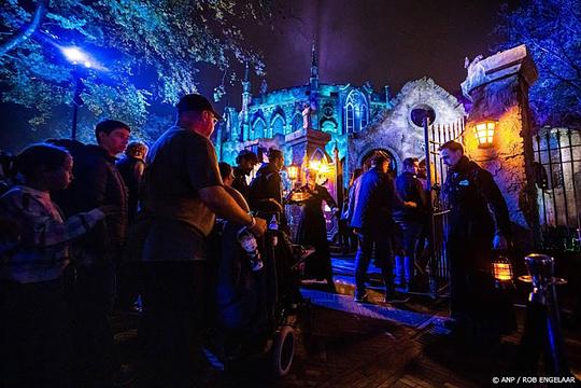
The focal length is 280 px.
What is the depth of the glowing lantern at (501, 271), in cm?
300.1
